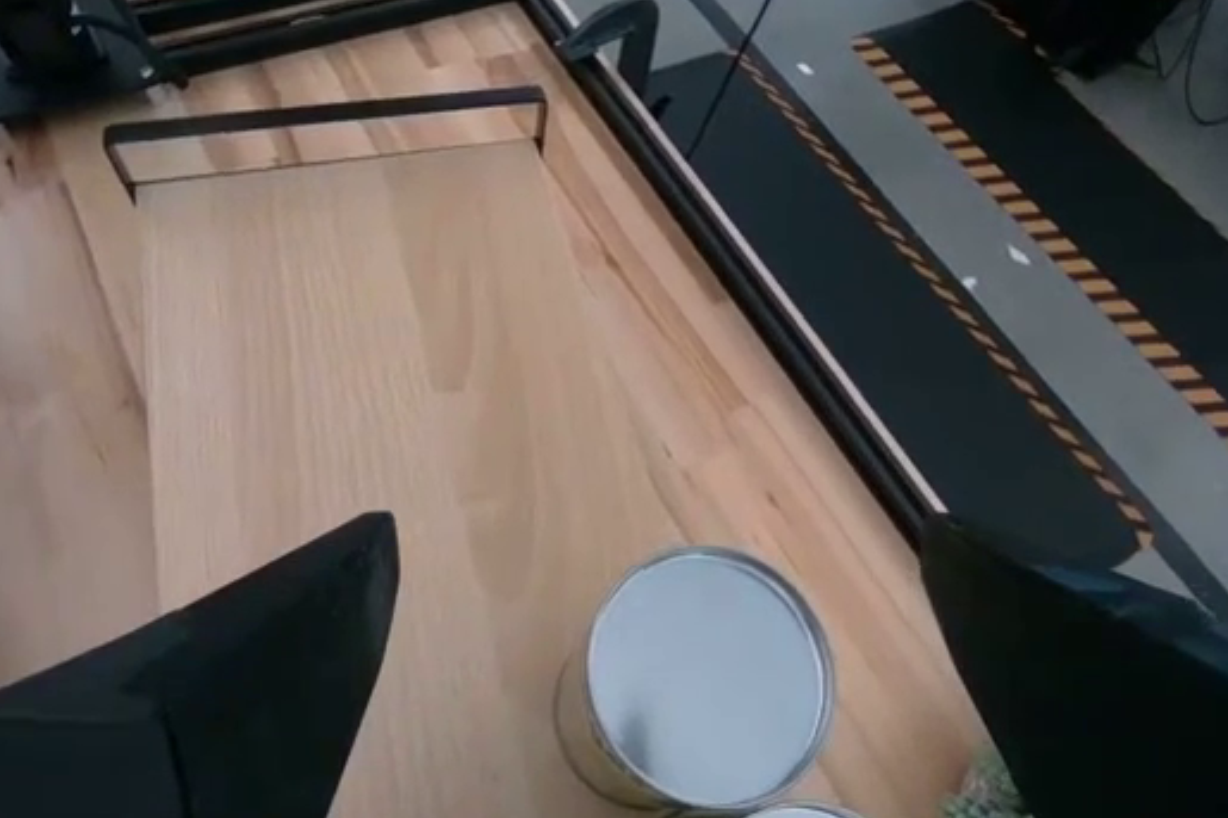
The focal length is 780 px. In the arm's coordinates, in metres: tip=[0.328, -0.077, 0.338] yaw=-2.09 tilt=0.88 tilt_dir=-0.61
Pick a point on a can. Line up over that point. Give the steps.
Can: pixel (692, 699)
Going straight down, the gripper lands at: (593, 680)
Error right in the image ≈ 0.027 m
Error up in the image ≈ -0.004 m
Image right, in the arm's axes = (cos(yaw), sin(yaw)) = (cos(-2.09), sin(-2.09)) = (-0.496, -0.868)
Image up, in the arm's axes = (-sin(yaw), cos(yaw)) = (0.868, -0.496)
Move = error right × image right + error up × image up = 0.027 × (-0.496, -0.868) + (-0.004) × (0.868, -0.496) = (-0.017, -0.021) m
Target = tip + move = (0.328, -0.077) + (-0.017, -0.021) = (0.311, -0.098) m
Length of the move = √((-0.017)² + (-0.021)²) = 0.027 m
Lined up already (within 0.02 m)? 0.027 ≥ 0.02, so no
